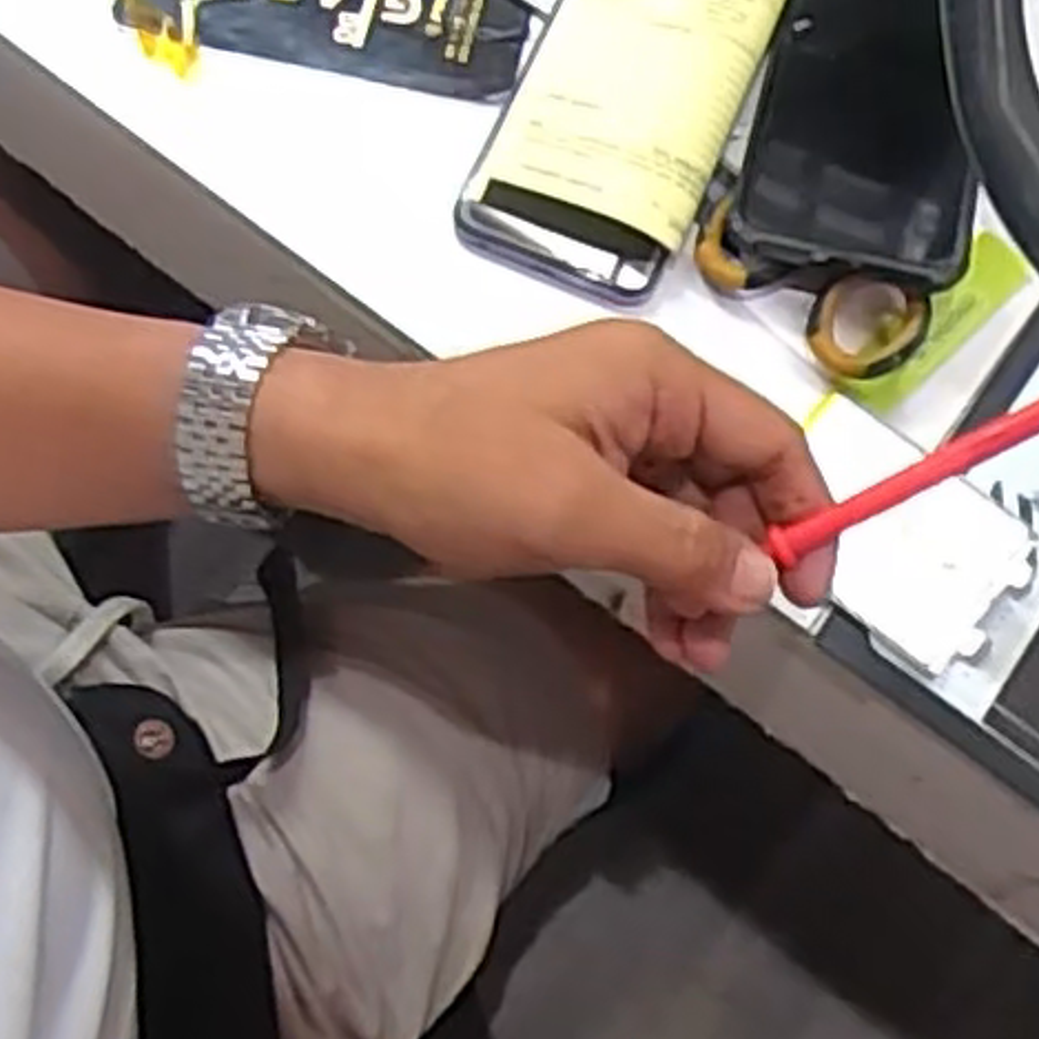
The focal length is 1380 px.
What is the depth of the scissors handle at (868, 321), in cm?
46.3
